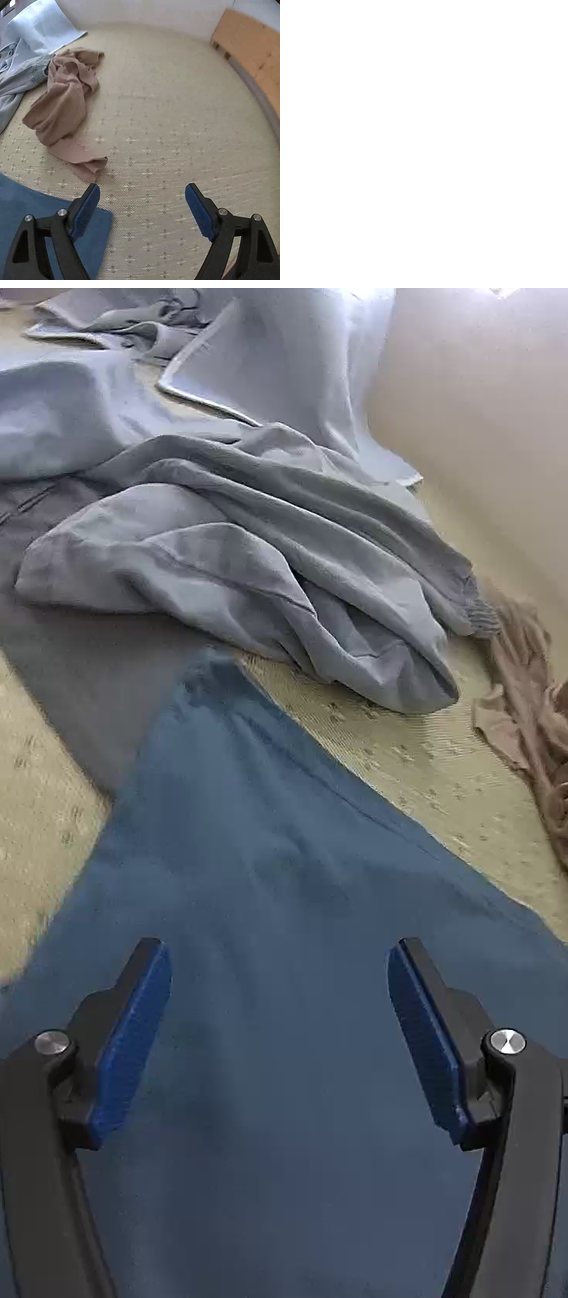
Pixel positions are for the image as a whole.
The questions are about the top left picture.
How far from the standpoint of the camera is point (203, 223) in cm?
6.7

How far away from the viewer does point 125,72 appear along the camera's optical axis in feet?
1.281

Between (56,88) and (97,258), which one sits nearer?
(97,258)

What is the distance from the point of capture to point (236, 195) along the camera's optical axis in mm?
238

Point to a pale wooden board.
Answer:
(274,75)

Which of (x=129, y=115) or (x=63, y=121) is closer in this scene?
(x=63, y=121)

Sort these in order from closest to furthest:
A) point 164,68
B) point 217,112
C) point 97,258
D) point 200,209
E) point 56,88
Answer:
point 200,209 → point 97,258 → point 56,88 → point 217,112 → point 164,68

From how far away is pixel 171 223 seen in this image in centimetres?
20.5

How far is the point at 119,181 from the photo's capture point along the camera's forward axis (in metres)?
0.235

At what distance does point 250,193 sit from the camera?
0.793 ft

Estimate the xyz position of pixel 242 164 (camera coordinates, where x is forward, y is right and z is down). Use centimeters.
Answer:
(28.0, 28.3, 6.3)

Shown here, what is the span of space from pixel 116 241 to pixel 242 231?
0.690 feet

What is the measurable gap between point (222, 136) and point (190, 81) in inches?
8.94

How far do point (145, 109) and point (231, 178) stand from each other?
0.280m

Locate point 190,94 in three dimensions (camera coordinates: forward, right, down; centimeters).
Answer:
(37.6, 15.7, -14.6)

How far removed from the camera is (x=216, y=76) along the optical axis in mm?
475

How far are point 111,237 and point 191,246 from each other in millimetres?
159

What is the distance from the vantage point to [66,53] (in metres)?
0.320

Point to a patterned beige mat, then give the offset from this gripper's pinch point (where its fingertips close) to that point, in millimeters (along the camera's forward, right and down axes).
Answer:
(166, 129), offset (174, 58, -70)
